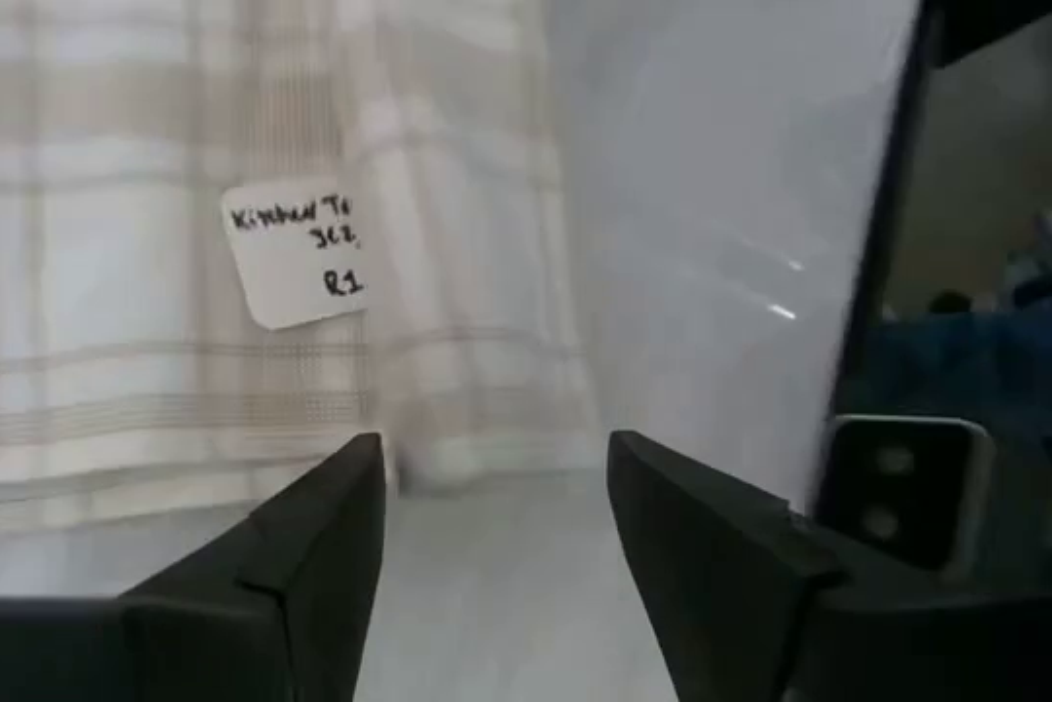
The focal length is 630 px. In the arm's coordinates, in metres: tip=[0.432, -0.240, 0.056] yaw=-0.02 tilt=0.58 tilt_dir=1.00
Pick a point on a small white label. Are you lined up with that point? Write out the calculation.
Small white label: pixel (297, 254)
Going straight down, the gripper lands at: (435, 463)
Error right in the picture ≈ -0.029 m
Error up in the picture ≈ 0.050 m
Picture right, in the arm's axes = (cos(yaw), sin(yaw)) = (cos(-0.02), sin(-0.02)) = (1.000, -0.020)
Picture up, in the arm's axes = (-sin(yaw), cos(yaw)) = (0.020, 1.000)
Move = error right × picture right + error up × picture up = -0.029 × (1.000, -0.020) + 0.050 × (0.020, 1.000) = (-0.028, 0.051) m
Goal = tip + move = (0.432, -0.240) + (-0.028, 0.051) = (0.404, -0.189) m
Distance to move = √((-0.028)² + 0.051²) = 0.058 m
Lined up (within 0.02 m)? 0.058 ≥ 0.02, so no
